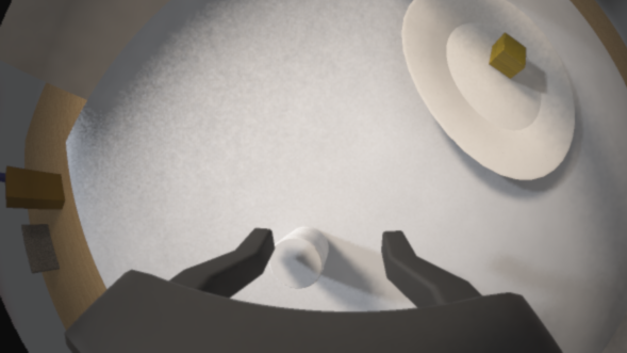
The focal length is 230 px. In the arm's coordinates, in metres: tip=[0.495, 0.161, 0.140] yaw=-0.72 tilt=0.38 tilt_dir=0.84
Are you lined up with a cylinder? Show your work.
Cylinder: at (299, 257)
Spot straight below the gripper: (333, 226)
Gap right in the picture ≈ -0.016 m
Gap up in the picture ≈ -0.011 m
Picture right, in the arm's axes = (cos(yaw), sin(yaw)) = (cos(-0.72), sin(-0.72)) = (0.752, -0.659)
Picture up, in the arm's axes = (-sin(yaw), cos(yaw)) = (0.659, 0.752)
Move = gap right × picture right + gap up × picture up = -0.016 × (0.752, -0.659) + (-0.011) × (0.659, 0.752) = (-0.019, 0.002) m
New position = tip + move = (0.495, 0.161) + (-0.019, 0.002) = (0.476, 0.163) m
Length of the move = √((-0.019)² + 0.002²) = 0.019 m
Lined up (within 0.02 m)? 0.019 < 0.02, so yes
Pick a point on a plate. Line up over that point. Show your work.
Plate: at (478, 93)
Spot straight below the gripper: (333, 226)
Gap right in the picture ≈ 0.117 m
Gap up in the picture ≈ 0.100 m
Picture right, in the arm's axes = (cos(yaw), sin(yaw)) = (cos(-0.72), sin(-0.72)) = (0.752, -0.659)
Picture up, in the arm's axes = (-sin(yaw), cos(yaw)) = (0.659, 0.752)
Move = gap right × picture right + gap up × picture up = 0.117 × (0.752, -0.659) + 0.100 × (0.659, 0.752) = (0.154, -0.002) m
New position = tip + move = (0.495, 0.161) + (0.154, -0.002) = (0.649, 0.159) m
Length of the move = √(0.154² + (-0.002)²) = 0.154 m
Lined up before moving (within 0.02 m)? 0.154 ≥ 0.02, so no
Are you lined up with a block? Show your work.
Block: at (508, 56)
Spot straight below the gripper: (333, 226)
Gap right in the picture ≈ 0.142 m
Gap up in the picture ≈ 0.127 m
Picture right, in the arm's axes = (cos(yaw), sin(yaw)) = (cos(-0.72), sin(-0.72)) = (0.752, -0.659)
Picture up, in the arm's axes = (-sin(yaw), cos(yaw)) = (0.659, 0.752)
Move = gap right × picture right + gap up × picture up = 0.142 × (0.752, -0.659) + 0.127 × (0.659, 0.752) = (0.190, 0.002) m
New position = tip + move = (0.495, 0.161) + (0.190, 0.002) = (0.685, 0.163) m
Length of the move = √(0.190² + 0.002²) = 0.190 m
Lined up (within 0.02 m)? 0.190 ≥ 0.02, so no
